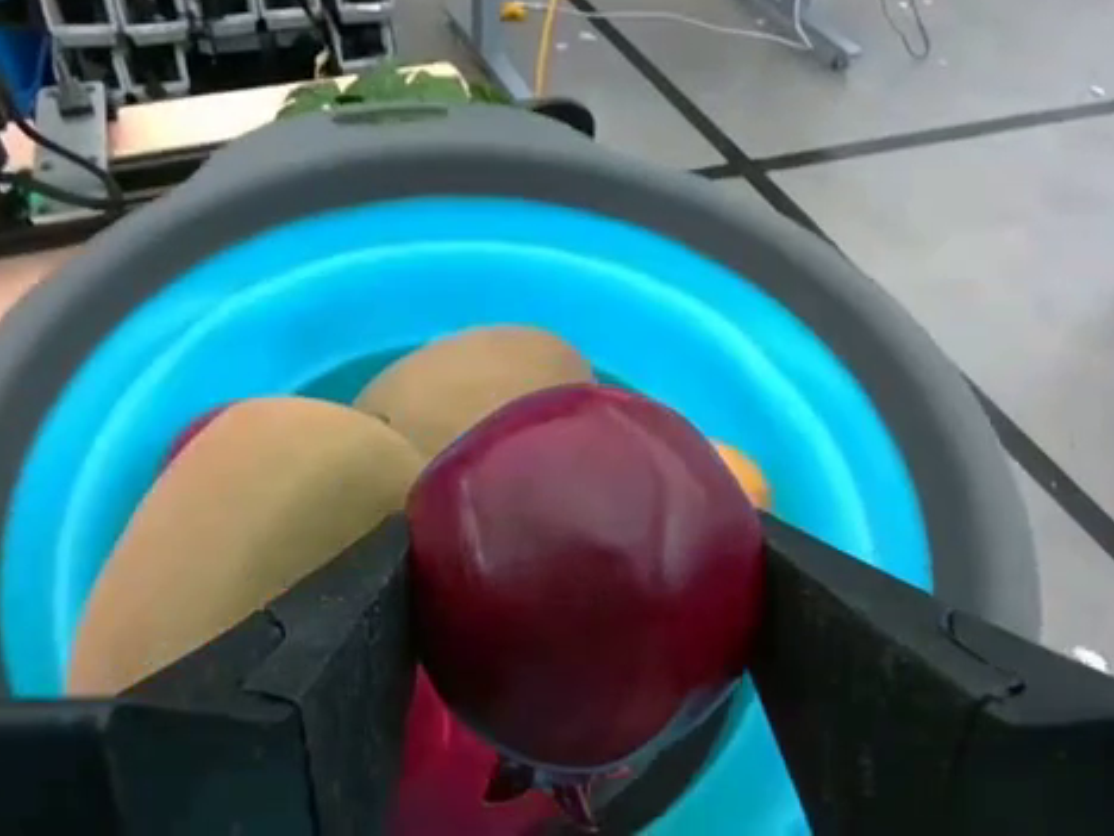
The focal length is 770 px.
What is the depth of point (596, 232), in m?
0.214
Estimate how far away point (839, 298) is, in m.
0.179
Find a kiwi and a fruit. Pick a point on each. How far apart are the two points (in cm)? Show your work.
Kiwi: pixel (286, 479), depth ≈ 11.5 cm
Fruit: pixel (586, 551), depth ≈ 8.4 cm
Offset across the image ≈ 4.2 cm
Depth offset = 11.5 − 8.4 = 3.1 cm
Distance = √(offset across the image² + depth offset²) = √(4.2² + 3.1²) = 5.2 cm
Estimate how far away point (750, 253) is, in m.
0.194
